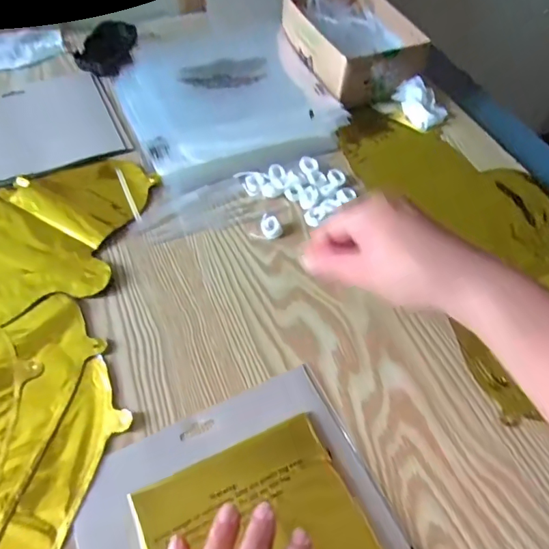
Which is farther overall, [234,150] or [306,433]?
[234,150]

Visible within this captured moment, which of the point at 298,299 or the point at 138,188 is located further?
the point at 138,188

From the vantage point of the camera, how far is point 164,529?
0.31 meters

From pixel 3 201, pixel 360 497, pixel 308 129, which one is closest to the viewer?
pixel 360 497

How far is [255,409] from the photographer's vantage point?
362 millimetres

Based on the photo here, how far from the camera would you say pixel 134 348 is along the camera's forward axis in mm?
388

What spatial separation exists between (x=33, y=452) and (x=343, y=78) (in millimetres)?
508

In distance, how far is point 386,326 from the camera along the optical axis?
40.8 centimetres

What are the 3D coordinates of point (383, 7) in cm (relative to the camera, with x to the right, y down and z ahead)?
(15.3, -37.6, 64.5)

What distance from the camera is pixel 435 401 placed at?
1.216ft

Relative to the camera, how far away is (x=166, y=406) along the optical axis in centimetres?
36.0

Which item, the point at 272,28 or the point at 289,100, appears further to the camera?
the point at 272,28

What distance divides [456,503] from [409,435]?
0.05 meters

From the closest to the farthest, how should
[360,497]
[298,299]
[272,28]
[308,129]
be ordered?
[360,497], [298,299], [308,129], [272,28]

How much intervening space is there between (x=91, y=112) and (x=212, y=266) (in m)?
0.30

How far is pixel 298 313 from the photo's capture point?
0.41 m

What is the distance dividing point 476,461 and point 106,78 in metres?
0.61

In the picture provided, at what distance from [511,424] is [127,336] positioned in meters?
0.32

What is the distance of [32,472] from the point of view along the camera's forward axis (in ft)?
1.08

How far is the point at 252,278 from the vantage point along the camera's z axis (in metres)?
0.44

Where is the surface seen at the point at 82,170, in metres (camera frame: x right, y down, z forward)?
(-0.215, -0.116, 0.512)

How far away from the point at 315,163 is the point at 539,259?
258mm

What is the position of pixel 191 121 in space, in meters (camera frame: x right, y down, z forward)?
(-0.099, -0.182, 0.544)
